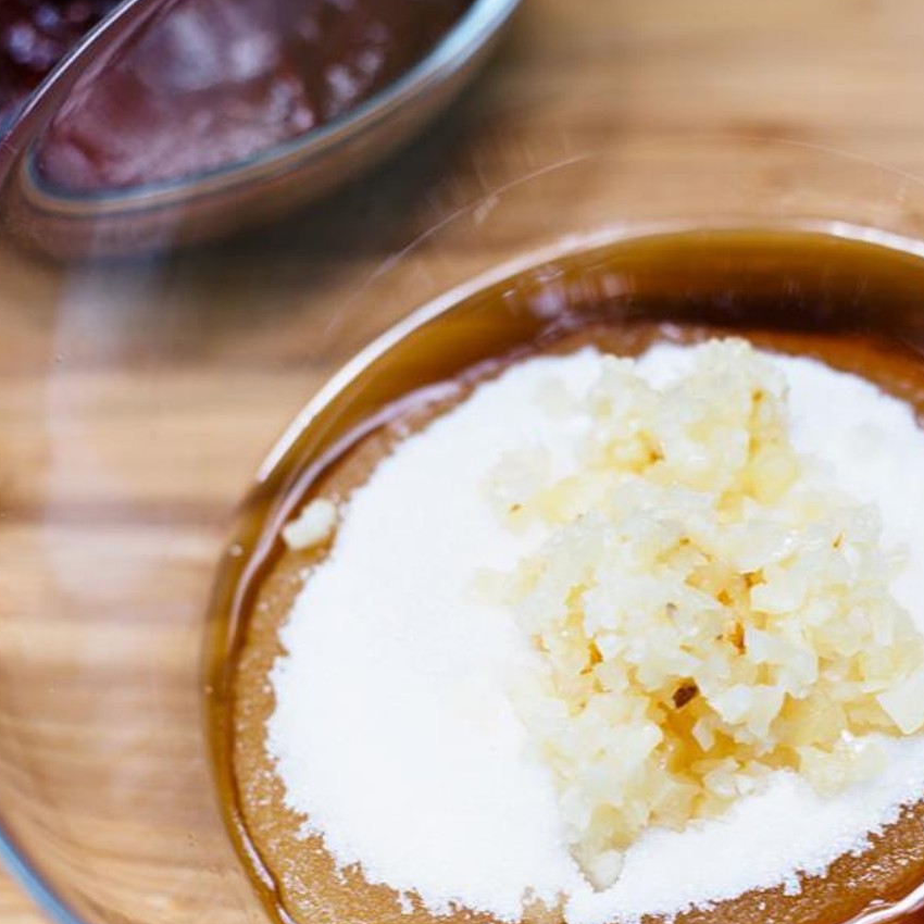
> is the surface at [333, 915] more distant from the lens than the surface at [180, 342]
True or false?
False.
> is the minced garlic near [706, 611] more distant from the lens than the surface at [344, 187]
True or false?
False.
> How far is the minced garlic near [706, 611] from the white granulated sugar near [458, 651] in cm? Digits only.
2.9
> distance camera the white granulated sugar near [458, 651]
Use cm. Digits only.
22.8
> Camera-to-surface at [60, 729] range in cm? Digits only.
22.6
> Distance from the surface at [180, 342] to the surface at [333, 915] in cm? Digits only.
7.2
